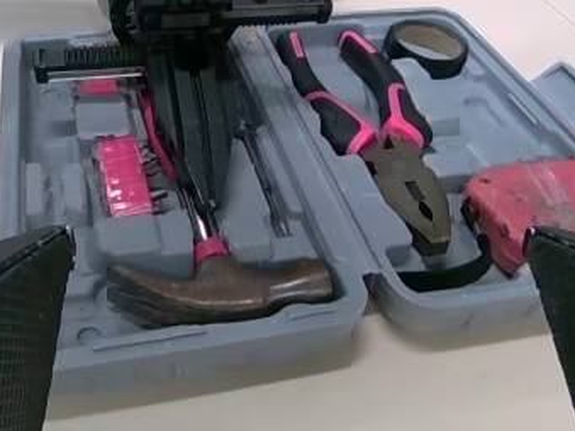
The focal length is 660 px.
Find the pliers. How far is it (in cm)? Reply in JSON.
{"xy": [390, 150], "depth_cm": 28.4}
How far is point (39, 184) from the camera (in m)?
0.262
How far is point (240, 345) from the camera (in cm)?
20.8
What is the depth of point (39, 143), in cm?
28.4
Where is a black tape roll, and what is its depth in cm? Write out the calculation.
Position in the image: (440, 51)
Edge pixels: (390, 30), (464, 65)
Size in the image = √((464 − 390)² + (65 − 30)²) = 82 px
Actual size ≈ 4.3 cm
Depth = focal length × actual size ÷ size in the image = 660 × 4.3 ÷ 82 = 34.6 cm
